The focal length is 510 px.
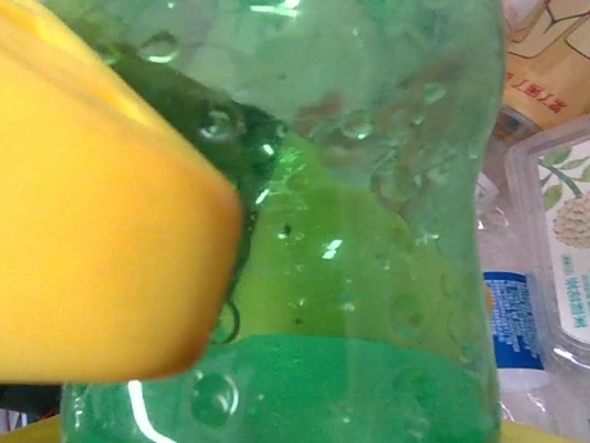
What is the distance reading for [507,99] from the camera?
0.782ft

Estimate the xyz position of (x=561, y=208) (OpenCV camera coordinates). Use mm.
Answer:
(102, -5, 198)

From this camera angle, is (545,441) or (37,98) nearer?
(37,98)

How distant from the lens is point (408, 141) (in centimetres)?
6.6

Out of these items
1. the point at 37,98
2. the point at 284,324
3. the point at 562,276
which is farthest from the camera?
the point at 562,276

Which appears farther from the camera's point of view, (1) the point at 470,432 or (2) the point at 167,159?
(1) the point at 470,432

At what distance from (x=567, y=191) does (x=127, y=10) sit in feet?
0.615

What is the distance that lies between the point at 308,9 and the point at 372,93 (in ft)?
0.042

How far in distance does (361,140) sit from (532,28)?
0.223 metres

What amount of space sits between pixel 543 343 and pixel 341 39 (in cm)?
17.5

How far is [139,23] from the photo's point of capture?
0.191 feet

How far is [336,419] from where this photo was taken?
0.053 meters

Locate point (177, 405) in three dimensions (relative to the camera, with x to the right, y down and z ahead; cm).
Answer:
(-1.2, 1.9, 5.0)

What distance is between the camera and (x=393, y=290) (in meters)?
0.058

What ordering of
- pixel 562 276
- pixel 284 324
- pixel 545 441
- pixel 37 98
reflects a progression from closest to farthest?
pixel 37 98
pixel 284 324
pixel 545 441
pixel 562 276

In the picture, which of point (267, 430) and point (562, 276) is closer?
point (267, 430)

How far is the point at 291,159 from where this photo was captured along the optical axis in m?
0.058

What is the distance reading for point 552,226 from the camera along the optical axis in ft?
0.652

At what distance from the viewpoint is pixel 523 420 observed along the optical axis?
0.631 feet

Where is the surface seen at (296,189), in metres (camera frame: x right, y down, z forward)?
(0.000, -0.004, 0.057)

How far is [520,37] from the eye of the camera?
24.6 cm

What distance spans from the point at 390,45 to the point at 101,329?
49mm
